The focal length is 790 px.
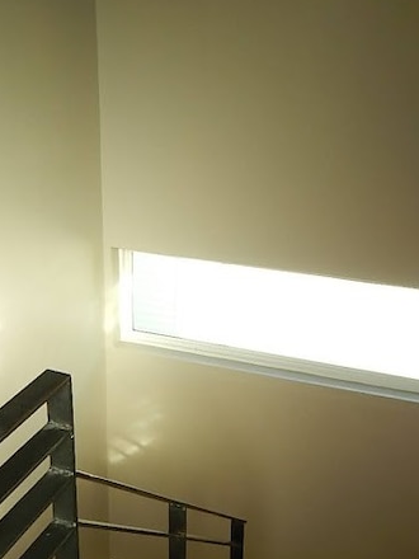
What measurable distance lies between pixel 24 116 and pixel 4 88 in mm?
162

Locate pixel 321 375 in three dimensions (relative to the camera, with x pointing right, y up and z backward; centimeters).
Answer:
(50, -43, -354)

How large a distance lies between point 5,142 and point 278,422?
1.75 m

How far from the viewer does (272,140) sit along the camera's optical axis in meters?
3.20

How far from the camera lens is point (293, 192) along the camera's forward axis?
3.23 metres

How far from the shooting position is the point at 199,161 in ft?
10.9

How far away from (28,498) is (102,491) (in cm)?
270

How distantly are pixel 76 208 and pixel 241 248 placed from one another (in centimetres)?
71

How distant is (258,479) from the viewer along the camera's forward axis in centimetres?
374

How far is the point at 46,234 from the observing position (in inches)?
122

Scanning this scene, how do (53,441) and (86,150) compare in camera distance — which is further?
(86,150)

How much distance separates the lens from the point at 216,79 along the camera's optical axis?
3.19 meters

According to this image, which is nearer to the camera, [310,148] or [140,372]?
[310,148]

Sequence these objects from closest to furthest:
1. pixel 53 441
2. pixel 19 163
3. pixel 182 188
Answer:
pixel 53 441, pixel 19 163, pixel 182 188

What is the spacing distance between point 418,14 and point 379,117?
0.38 meters

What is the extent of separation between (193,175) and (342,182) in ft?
2.06

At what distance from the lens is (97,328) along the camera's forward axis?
3672 mm

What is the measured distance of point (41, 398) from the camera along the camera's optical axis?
134 cm

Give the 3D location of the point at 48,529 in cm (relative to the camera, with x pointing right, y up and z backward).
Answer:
(-30, -47, -147)

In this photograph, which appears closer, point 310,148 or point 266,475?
point 310,148

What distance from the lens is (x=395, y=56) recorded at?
2.93 meters

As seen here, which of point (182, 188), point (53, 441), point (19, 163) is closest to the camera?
point (53, 441)

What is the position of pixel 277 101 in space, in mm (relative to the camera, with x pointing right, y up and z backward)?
(266, 698, -3137)
